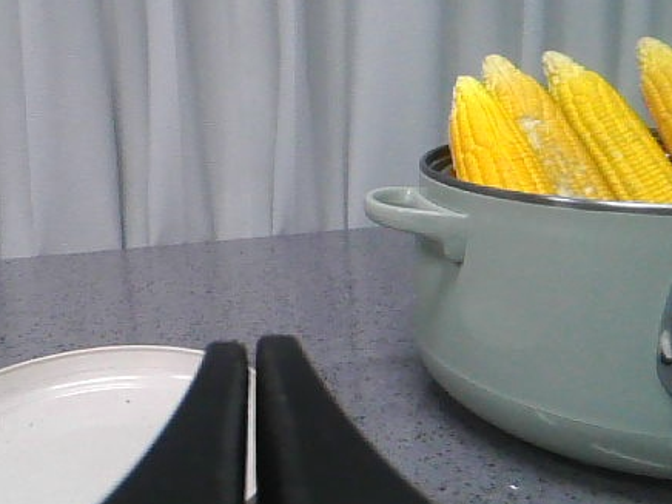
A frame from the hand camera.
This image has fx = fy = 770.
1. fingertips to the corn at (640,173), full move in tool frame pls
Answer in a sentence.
Go 23.3 cm to the right, 8.0 cm down and 31.8 cm forward.
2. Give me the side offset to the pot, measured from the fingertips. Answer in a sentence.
That's 14.9 cm to the right.
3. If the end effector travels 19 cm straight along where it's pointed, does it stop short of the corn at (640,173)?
Yes.
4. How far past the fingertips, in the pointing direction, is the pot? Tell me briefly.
Around 18.2 cm to go.
